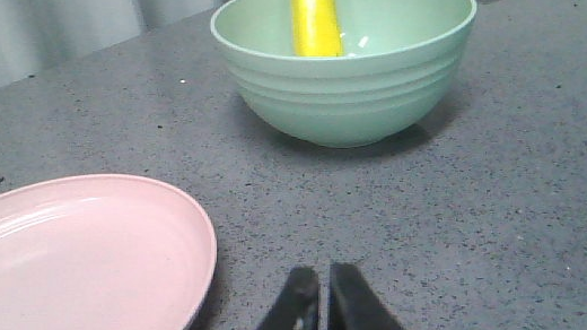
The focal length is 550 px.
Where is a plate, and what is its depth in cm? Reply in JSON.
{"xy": [86, 270], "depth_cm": 33.2}
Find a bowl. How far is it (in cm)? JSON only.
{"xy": [404, 22], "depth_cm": 49.1}
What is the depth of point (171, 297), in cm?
30.6
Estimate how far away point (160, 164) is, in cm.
43.3
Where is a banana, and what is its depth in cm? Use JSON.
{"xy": [316, 33], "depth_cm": 46.5}
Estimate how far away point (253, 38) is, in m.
0.472
